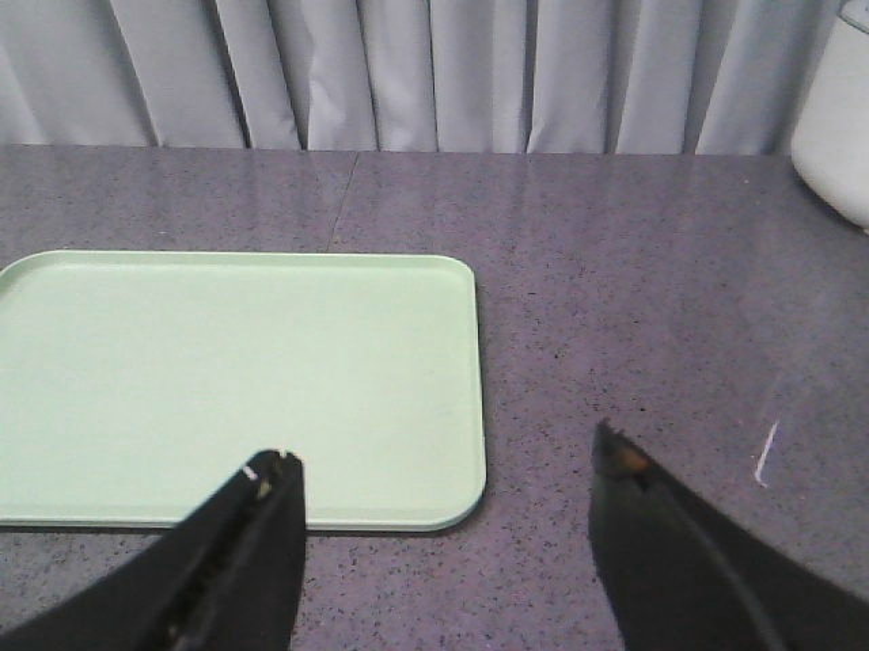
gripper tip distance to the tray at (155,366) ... 391 mm
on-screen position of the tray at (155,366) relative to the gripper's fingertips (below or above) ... above
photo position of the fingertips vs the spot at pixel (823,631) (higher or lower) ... higher
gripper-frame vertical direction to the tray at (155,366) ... down
